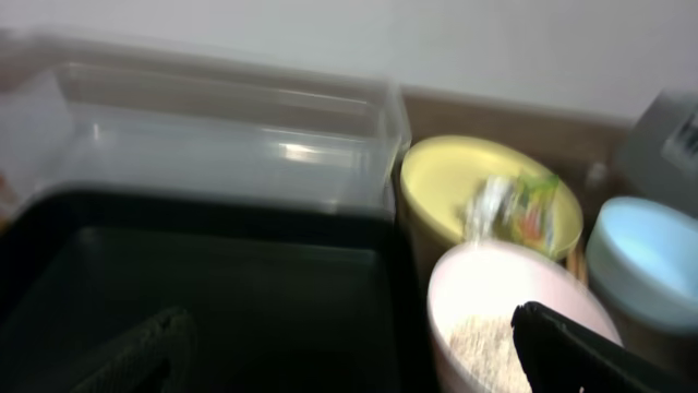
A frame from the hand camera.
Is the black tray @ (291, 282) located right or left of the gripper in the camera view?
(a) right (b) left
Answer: b
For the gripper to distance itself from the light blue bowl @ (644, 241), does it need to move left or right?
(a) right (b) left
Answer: b
